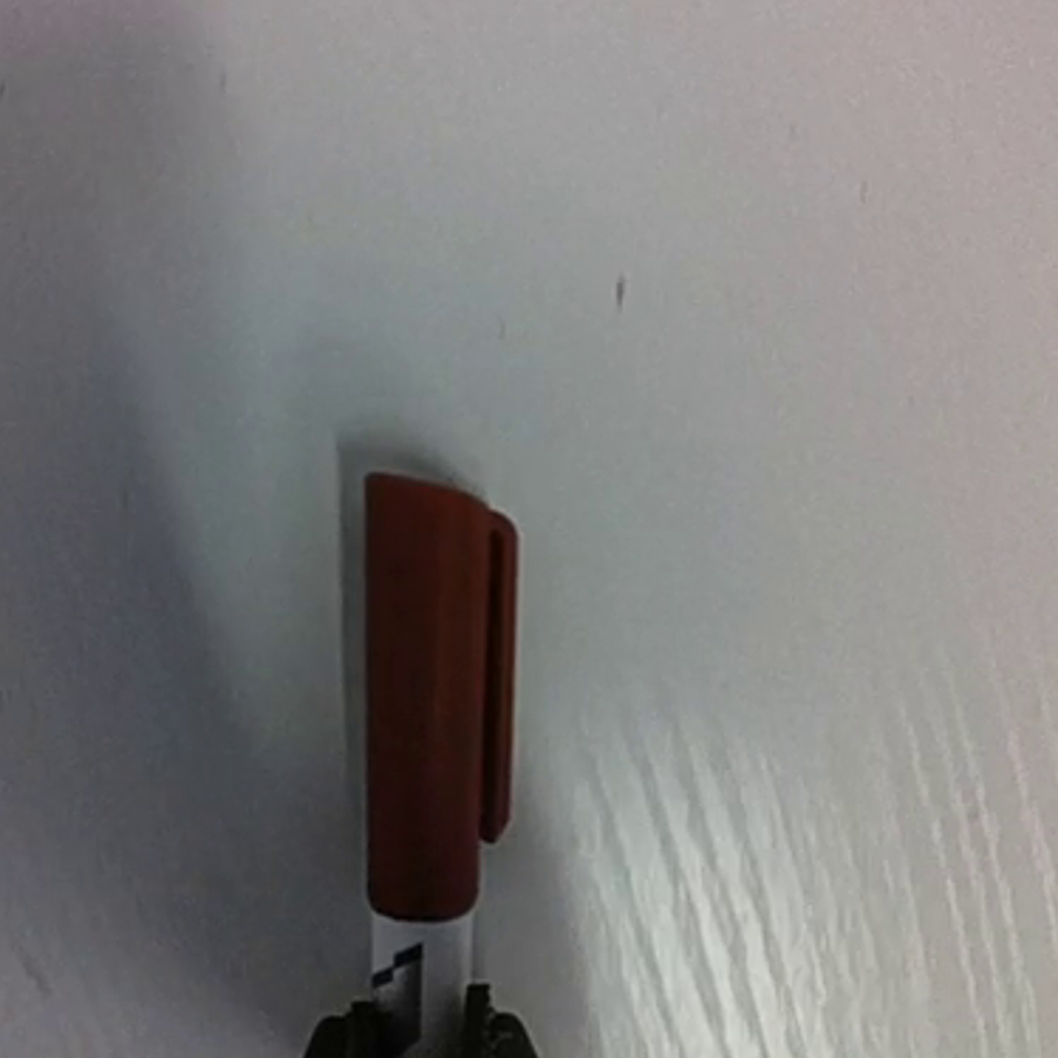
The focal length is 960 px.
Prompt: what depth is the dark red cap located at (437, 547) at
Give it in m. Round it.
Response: About 0.09 m.

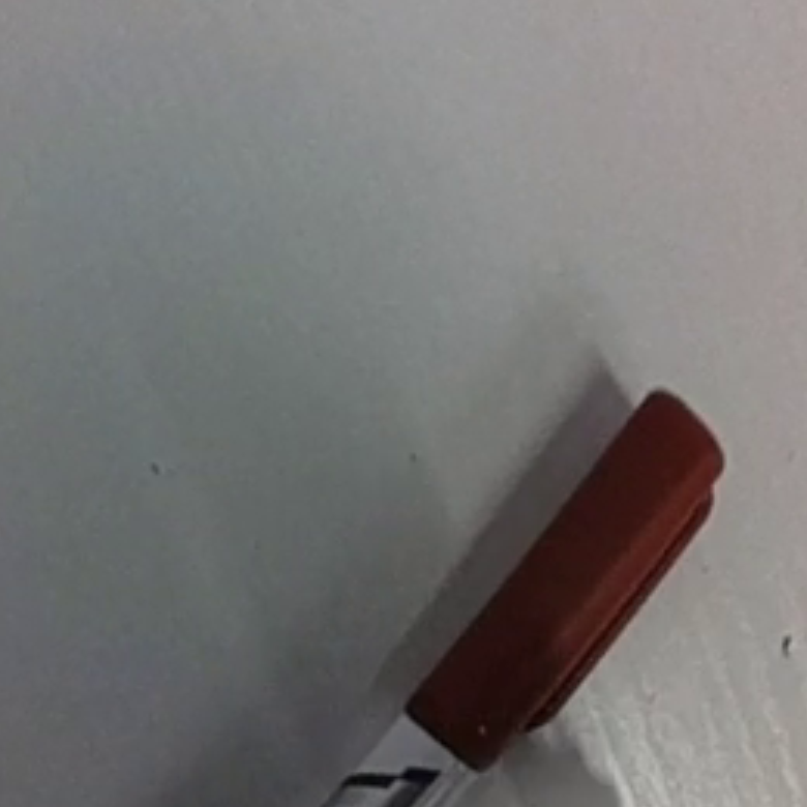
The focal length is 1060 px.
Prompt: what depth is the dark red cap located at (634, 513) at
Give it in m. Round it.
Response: About 0.10 m.

